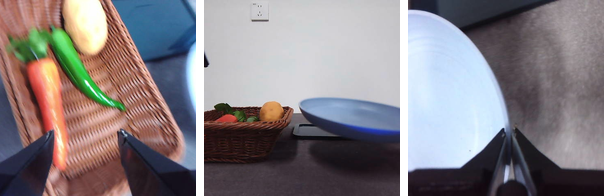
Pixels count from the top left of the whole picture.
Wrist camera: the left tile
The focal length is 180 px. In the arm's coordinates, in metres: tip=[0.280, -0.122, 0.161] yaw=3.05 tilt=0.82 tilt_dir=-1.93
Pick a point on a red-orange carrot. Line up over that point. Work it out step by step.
Red-orange carrot: pixel (47, 100)
Spot straight below the gripper: (58, 163)
Gap right in the image ≈ -0.025 m
Gap up in the image ≈ 0.073 m
Image right, in the arm's axes = (cos(yaw), sin(yaw)) = (cos(3.05), sin(3.05)) = (-0.996, 0.091)
Image up, in the arm's axes = (-sin(yaw), cos(yaw)) = (-0.091, -0.996)
Move = gap right × image right + gap up × image up = -0.025 × (-0.996, 0.091) + 0.073 × (-0.091, -0.996) = (0.018, -0.075) m
Target = tip + move = (0.280, -0.122) + (0.018, -0.075) = (0.298, -0.197) m
Length of the move = √(0.018² + (-0.075)²) = 0.077 m
Lined up to begin with (within 0.02 m)? 0.077 ≥ 0.02, so no
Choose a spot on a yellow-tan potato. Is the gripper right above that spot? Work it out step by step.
Yellow-tan potato: pixel (84, 24)
Spot straight below the gripper: (58, 163)
Gap right in the image ≈ 0.018 m
Gap up in the image ≈ 0.184 m
Image right, in the arm's axes = (cos(yaw), sin(yaw)) = (cos(3.05), sin(3.05)) = (-0.996, 0.091)
Image up, in the arm's axes = (-sin(yaw), cos(yaw)) = (-0.091, -0.996)
Move = gap right × image right + gap up × image up = 0.018 × (-0.996, 0.091) + 0.184 × (-0.091, -0.996) = (-0.035, -0.182) m
Target = tip + move = (0.280, -0.122) + (-0.035, -0.182) = (0.245, -0.304) m
Length of the move = √((-0.035)² + (-0.182)²) = 0.185 m
Lined up (within 0.02 m)? 0.185 ≥ 0.02, so no
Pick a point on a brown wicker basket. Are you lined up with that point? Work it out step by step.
Brown wicker basket: pixel (144, 102)
Spot straight below the gripper: (58, 163)
Gap right in the image ≈ 0.118 m
Gap up in the image ≈ 0.083 m
Image right, in the arm's axes = (cos(yaw), sin(yaw)) = (cos(3.05), sin(3.05)) = (-0.996, 0.091)
Image up, in the arm's axes = (-sin(yaw), cos(yaw)) = (-0.091, -0.996)
Move = gap right × image right + gap up × image up = 0.118 × (-0.996, 0.091) + 0.083 × (-0.091, -0.996) = (-0.125, -0.072) m
Target = tip + move = (0.280, -0.122) + (-0.125, -0.072) = (0.155, -0.194) m
Length of the move = √((-0.125)² + (-0.072)²) = 0.144 m
Lined up (within 0.02 m)? 0.144 ≥ 0.02, so no
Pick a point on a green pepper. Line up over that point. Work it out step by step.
Green pepper: pixel (79, 71)
Spot straight below the gripper: (58, 163)
Gap right in the image ≈ 0.018 m
Gap up in the image ≈ 0.123 m
Image right, in the arm's axes = (cos(yaw), sin(yaw)) = (cos(3.05), sin(3.05)) = (-0.996, 0.091)
Image up, in the arm's axes = (-sin(yaw), cos(yaw)) = (-0.091, -0.996)
Move = gap right × image right + gap up × image up = 0.018 × (-0.996, 0.091) + 0.123 × (-0.091, -0.996) = (-0.029, -0.121) m
Target = tip + move = (0.280, -0.122) + (-0.029, -0.121) = (0.251, -0.243) m
Length of the move = √((-0.029)² + (-0.121)²) = 0.124 m
Lined up to begin with (within 0.02 m)? 0.124 ≥ 0.02, so no
